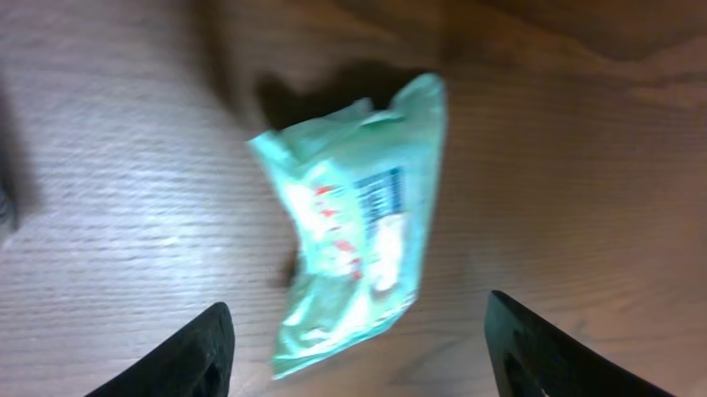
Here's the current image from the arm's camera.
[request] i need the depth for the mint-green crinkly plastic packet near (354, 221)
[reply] 12.8 cm
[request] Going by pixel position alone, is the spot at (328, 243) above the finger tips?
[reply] yes
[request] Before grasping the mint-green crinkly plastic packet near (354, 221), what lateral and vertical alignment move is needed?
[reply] right 0.1 cm, then up 1.0 cm
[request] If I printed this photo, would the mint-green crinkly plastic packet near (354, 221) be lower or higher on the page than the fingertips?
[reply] higher
